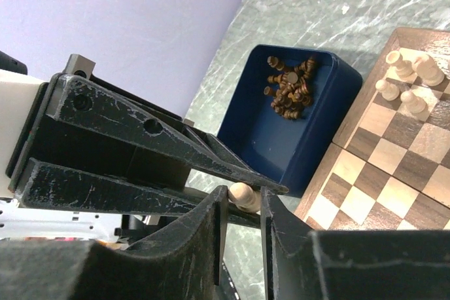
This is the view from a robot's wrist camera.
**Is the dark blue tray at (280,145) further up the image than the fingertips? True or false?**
true

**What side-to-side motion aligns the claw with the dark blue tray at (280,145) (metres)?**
right 0.043 metres

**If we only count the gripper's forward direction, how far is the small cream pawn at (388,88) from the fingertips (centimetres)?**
approx. 14.8 centimetres

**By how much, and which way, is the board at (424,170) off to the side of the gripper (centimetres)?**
right 15.8 centimetres

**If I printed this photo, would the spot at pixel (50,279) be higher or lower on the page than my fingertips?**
lower

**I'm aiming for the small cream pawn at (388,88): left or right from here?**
right

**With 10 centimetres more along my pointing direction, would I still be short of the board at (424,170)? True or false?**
false

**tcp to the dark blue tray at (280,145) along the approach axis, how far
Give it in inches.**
approx. 8.4 inches

